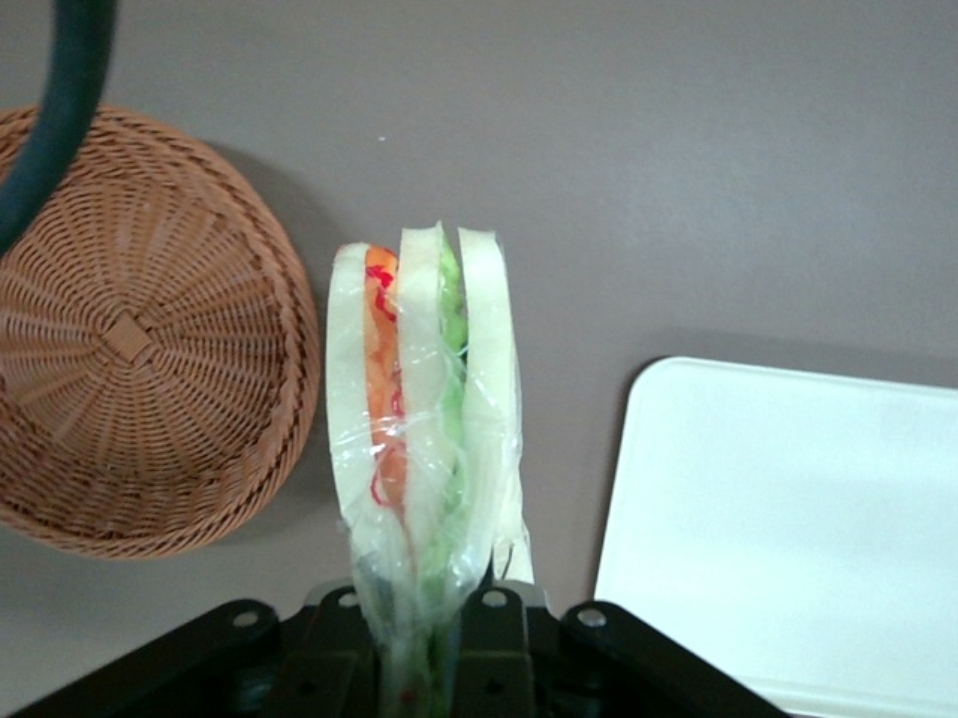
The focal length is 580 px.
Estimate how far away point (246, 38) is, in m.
0.378
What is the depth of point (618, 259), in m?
0.395
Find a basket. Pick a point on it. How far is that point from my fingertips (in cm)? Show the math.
Where the fingertips would meet: pixel (439, 552), depth: about 16.3 cm
Basket: pixel (160, 329), depth: about 39.7 cm
Ahead = object depth - fingertip depth = 39.7 - 16.3 = 23.4 cm
Right of the fingertips: about -21.0 cm
Down from the fingertips: about -7.8 cm
Total distance = sqrt(ahead^2 + right^2 + down^2) = sqrt(23.4^2 + (-21.0)^2 + (-7.8)^2) = 32.4 cm
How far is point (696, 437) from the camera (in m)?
0.414
